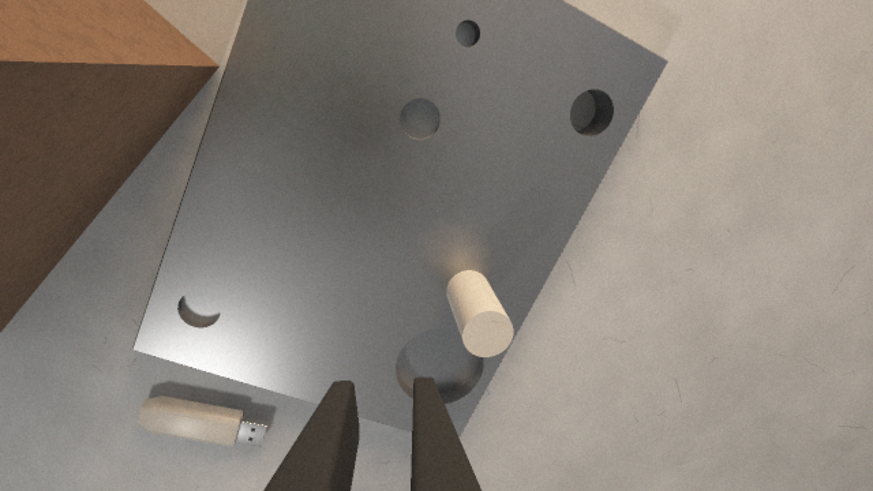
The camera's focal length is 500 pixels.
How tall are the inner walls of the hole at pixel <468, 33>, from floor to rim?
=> 0.4 in
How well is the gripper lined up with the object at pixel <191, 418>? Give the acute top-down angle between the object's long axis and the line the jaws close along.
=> 21 deg
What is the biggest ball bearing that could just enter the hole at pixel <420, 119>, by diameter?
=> 0.6 in
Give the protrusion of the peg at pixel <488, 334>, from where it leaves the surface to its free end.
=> 1.5 in
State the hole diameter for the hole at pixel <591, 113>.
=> 0.7 in
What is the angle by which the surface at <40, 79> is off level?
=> 90 deg
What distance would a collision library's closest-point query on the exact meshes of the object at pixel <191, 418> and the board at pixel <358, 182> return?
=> 1.0 in
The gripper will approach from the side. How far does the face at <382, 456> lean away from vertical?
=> 90 deg
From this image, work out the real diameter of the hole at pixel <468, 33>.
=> 0.3 in
